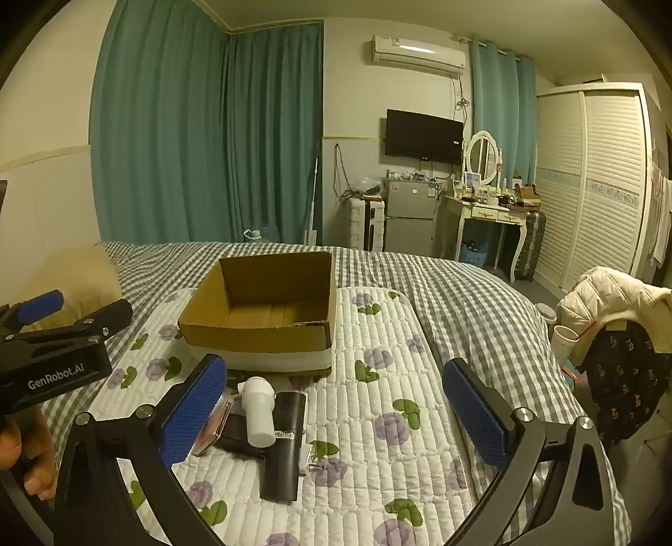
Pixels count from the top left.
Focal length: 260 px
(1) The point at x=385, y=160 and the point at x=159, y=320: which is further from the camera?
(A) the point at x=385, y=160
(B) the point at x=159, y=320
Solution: A
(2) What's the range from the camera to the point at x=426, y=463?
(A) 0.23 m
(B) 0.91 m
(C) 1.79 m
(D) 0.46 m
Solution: A
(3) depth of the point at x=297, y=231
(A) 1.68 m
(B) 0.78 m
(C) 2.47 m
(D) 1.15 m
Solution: C
